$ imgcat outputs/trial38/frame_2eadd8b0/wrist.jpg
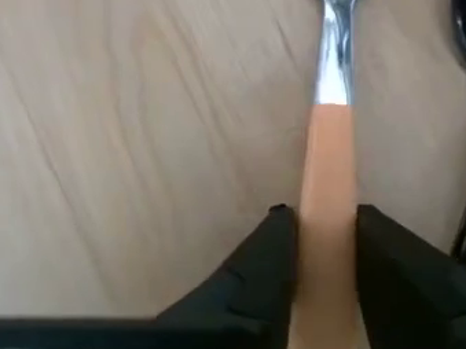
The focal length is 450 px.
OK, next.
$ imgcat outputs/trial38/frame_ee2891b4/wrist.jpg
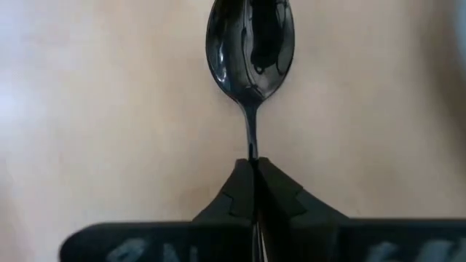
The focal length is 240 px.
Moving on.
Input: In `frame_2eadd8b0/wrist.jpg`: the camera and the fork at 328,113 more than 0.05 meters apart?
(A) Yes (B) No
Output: A
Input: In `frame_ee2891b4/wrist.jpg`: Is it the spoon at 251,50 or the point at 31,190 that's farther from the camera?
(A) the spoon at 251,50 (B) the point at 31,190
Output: B
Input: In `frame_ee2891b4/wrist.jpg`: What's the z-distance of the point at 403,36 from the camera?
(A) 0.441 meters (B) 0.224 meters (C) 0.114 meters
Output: C
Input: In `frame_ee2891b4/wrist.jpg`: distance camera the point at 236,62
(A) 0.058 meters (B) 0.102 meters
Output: B
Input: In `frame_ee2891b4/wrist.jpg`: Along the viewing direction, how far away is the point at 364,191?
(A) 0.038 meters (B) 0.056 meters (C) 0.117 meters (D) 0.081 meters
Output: C
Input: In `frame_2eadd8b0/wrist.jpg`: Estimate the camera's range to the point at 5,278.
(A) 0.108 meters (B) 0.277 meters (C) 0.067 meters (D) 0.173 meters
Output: A
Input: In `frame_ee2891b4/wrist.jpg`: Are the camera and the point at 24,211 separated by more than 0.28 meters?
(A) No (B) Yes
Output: A
